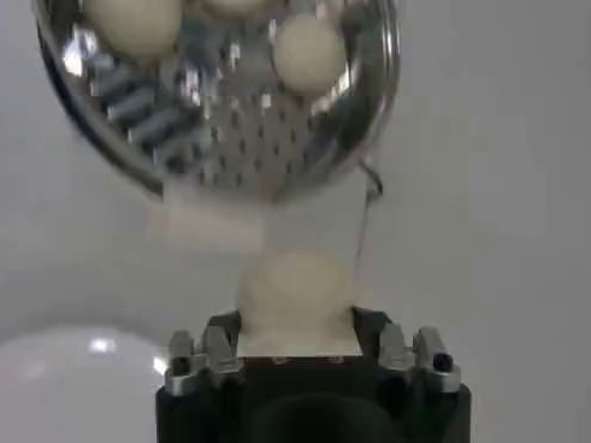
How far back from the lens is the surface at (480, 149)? 63.1 cm
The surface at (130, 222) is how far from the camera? 44.3 cm
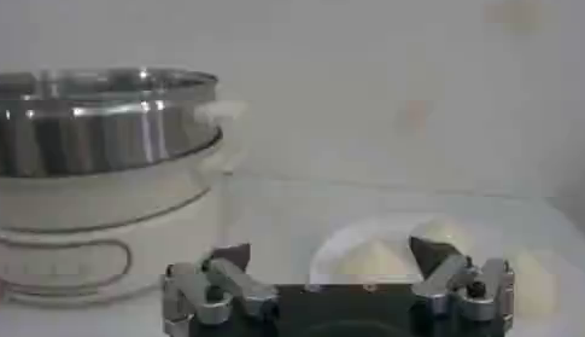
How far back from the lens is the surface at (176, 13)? 73.5 cm
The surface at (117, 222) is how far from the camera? 40.8 cm
